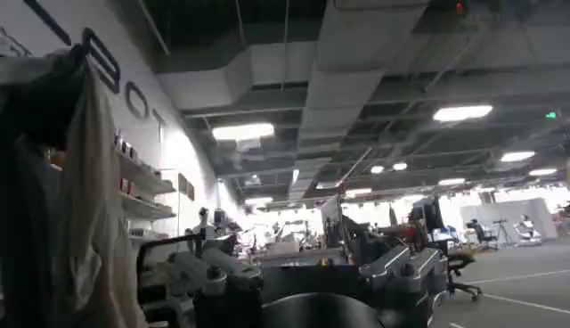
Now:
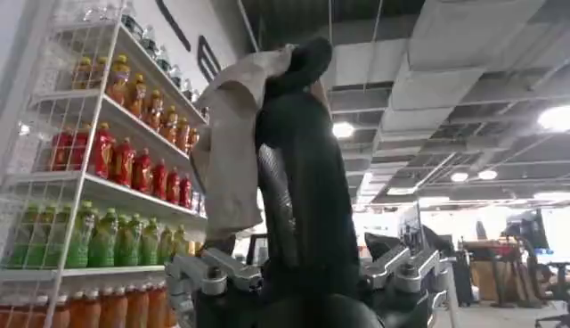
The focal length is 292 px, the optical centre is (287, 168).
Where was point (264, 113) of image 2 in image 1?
moved
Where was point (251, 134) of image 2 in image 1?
moved
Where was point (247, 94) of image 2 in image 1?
moved
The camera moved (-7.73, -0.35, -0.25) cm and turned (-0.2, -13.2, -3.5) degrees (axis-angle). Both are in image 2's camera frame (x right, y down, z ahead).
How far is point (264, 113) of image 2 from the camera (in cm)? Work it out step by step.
Match in image 1: it moved, so can't triangulate
Estimated depth ≈ 38.6 cm
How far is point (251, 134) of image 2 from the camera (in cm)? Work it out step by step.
Match in image 1: it moved, so can't triangulate
Estimated depth ≈ 38.7 cm
